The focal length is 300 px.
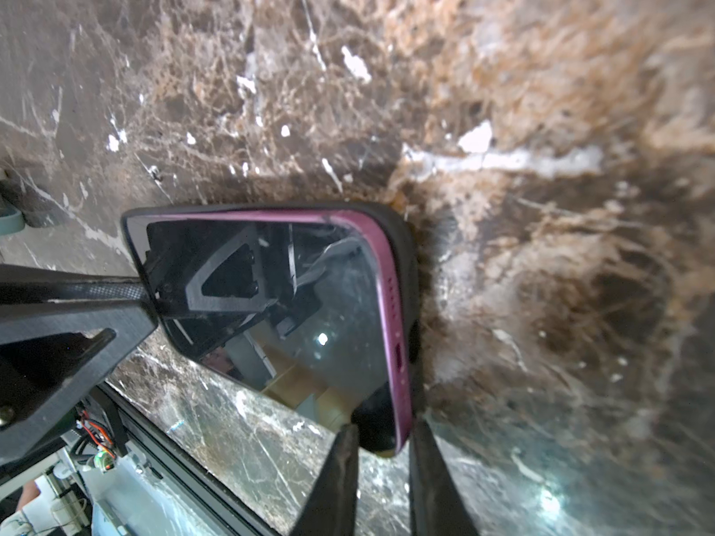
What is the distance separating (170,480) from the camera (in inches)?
11.77

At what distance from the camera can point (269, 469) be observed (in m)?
0.178

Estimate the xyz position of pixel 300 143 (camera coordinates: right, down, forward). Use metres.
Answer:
(-0.017, -0.035, 0.093)

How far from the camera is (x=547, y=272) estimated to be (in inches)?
2.52

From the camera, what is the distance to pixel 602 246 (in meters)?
0.057

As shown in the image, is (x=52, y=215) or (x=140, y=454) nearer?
(x=52, y=215)

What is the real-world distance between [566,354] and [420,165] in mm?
55

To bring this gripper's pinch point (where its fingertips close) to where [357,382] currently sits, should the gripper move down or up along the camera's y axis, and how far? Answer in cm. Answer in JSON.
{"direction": "up", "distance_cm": 1.8}

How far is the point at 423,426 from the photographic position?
0.086 m

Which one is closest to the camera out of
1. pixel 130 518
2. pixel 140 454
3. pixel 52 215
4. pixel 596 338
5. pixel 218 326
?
pixel 596 338

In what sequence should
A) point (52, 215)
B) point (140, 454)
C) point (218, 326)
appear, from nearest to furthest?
point (218, 326) → point (52, 215) → point (140, 454)

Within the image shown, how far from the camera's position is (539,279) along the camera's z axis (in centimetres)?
6.5

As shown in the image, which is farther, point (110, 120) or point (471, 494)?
point (110, 120)

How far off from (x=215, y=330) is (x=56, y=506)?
1.418 meters

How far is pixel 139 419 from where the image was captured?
29.5 cm

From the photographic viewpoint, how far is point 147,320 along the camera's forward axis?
6.01 inches

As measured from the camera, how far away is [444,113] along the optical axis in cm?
6.7

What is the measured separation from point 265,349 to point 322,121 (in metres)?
0.076

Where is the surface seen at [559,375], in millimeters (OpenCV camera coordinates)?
(50, 25, 69)

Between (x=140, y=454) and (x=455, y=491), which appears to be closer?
(x=455, y=491)

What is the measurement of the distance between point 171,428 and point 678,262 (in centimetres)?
31.8

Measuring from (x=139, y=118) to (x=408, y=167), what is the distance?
0.131 m

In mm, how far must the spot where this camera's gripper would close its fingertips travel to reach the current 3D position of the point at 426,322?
38

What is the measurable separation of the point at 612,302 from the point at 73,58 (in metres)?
0.234

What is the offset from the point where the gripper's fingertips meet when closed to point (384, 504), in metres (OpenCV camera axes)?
(0.004, 0.044, 0.032)

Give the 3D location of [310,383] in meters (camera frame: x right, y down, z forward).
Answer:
(-0.015, 0.037, 0.104)

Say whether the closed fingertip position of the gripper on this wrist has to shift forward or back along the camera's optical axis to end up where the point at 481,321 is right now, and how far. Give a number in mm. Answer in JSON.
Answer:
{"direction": "back", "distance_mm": 18}
